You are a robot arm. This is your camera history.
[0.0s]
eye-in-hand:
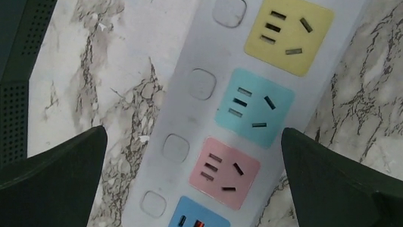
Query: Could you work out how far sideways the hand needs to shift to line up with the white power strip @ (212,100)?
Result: About 1 centimetre to the right.
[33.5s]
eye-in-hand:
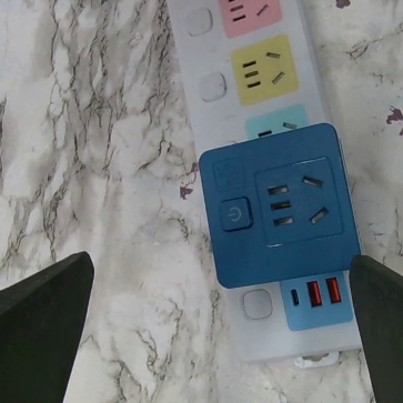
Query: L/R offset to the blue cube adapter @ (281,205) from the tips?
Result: Something like 2 centimetres to the right.
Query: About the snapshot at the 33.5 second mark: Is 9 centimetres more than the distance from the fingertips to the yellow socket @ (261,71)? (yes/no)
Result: No
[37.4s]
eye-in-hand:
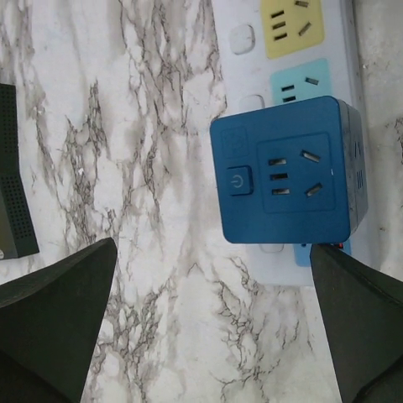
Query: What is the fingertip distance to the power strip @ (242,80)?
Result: About 11 centimetres straight-line.
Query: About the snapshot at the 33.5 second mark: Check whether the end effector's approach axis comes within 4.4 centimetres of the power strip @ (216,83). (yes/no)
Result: Yes
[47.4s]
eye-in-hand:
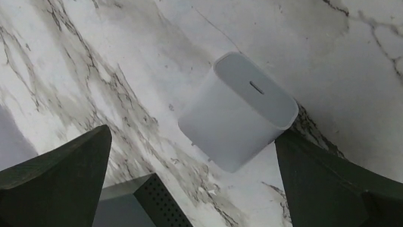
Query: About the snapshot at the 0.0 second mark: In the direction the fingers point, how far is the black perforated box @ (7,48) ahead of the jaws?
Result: About 8 centimetres.
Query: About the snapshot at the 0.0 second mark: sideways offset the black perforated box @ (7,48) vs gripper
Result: 14 centimetres to the left to line up with the black perforated box @ (7,48).
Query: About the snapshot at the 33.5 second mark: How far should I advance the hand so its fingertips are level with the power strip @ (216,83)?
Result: 14 centimetres along the approach axis.
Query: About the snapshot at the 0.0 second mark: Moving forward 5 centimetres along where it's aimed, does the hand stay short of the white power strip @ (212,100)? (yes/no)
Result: No
